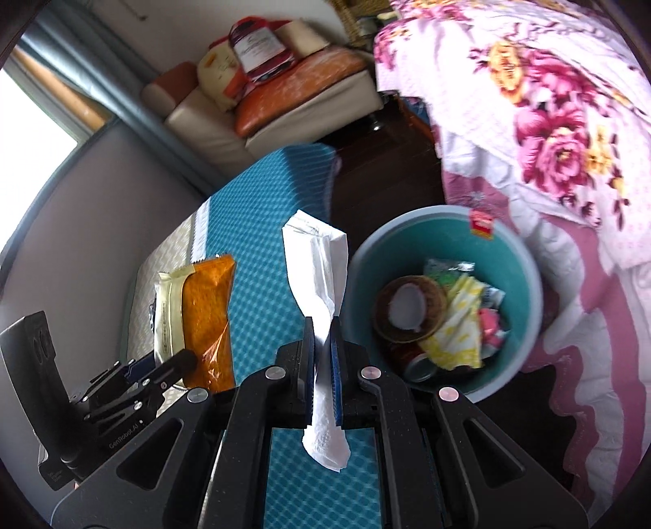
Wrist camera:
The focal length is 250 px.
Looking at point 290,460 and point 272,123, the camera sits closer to point 290,460.
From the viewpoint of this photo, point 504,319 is 26 cm away.
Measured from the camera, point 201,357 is 17 cm away.
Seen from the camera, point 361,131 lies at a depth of 120 cm.
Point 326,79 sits 83 cm from the camera.
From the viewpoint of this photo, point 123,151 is 75 cm away.
